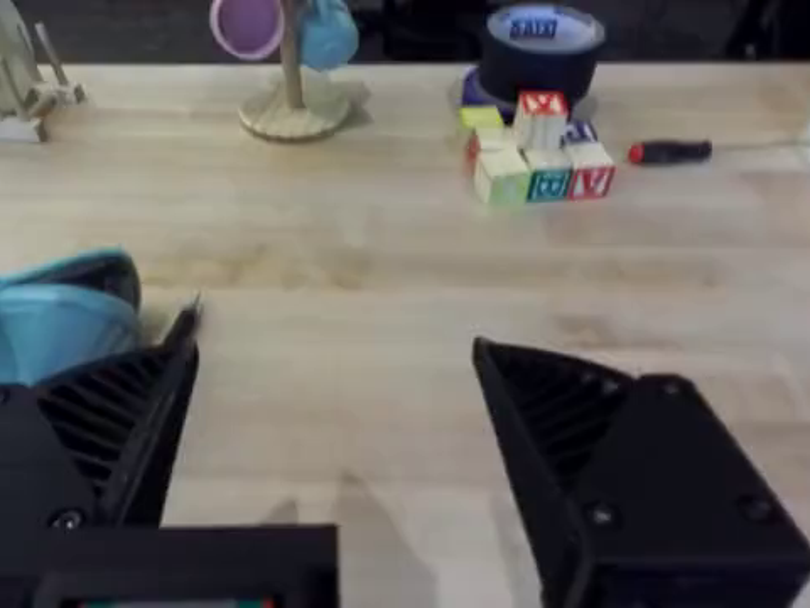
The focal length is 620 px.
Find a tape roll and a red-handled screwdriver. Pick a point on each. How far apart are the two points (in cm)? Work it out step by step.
Tape roll: at (540, 49), depth ≈ 47.0 cm
Red-handled screwdriver: at (692, 151), depth ≈ 47.9 cm
Difference across the image ≈ 14.2 cm
Depth difference = 47.9 - 47.0 = 0.9 cm
Distance = sqrt(difference across the image^2 + depth difference^2) = sqrt(14.2^2 + 0.9^2) = 14.2 cm
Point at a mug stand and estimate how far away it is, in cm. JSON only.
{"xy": [287, 76], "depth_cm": 52.7}
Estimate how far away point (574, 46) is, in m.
0.477
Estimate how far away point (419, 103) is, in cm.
56.3
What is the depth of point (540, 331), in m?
0.374
